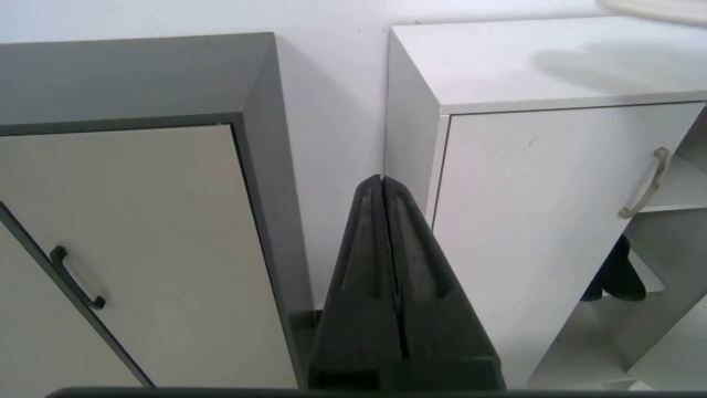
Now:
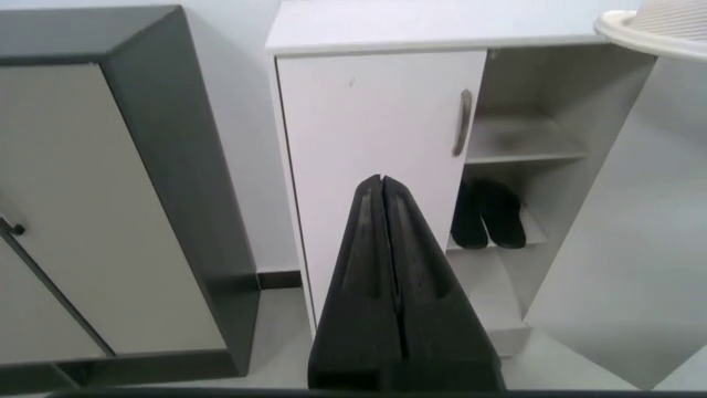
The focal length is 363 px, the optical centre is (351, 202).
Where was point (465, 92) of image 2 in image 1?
[660, 150]
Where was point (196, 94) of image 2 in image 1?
[284, 132]
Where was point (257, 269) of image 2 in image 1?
[315, 306]
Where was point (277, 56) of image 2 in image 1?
[453, 115]
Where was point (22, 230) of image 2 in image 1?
[103, 303]
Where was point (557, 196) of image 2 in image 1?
[687, 243]
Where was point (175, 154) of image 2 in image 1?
[277, 210]
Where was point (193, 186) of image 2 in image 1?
[286, 240]
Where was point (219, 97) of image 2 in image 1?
[302, 132]
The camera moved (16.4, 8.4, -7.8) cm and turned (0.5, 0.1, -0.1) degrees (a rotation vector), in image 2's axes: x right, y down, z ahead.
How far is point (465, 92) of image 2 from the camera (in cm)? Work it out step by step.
In image 1: (660, 150)
Lens distortion: small
Without the rotation = (660, 150) rotated by (-0.5, -0.1, 0.1) degrees = (659, 154)
Shift in x = 659 - 465 = 194 px
Pixels from centre = 659 - 351 = 308 px
Depth = (focal length × move right - pixels from centre × move ahead) / shift = (363 × 16.4 - 308 × (-7.8)) / 194 = (5953.2 - (-2402.4)) / 194 = 8355.6 / 194 = 43.1 cm
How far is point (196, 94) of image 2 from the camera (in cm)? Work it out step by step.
In image 1: (284, 132)
Lens distortion: small
Without the rotation = (284, 132) rotated by (-0.5, -0.1, 0.1) degrees = (284, 135)
Shift in x = 284 - 196 = 88 px
Pixels from centre = 284 - 351 = -67 px
Depth = (focal length × move right - pixels from centre × move ahead) / shift = (363 × 16.4 - (-67) × (-7.8)) / 88 = (5953.2 - 522.6) / 88 = 5430.6 / 88 = 61.7 cm
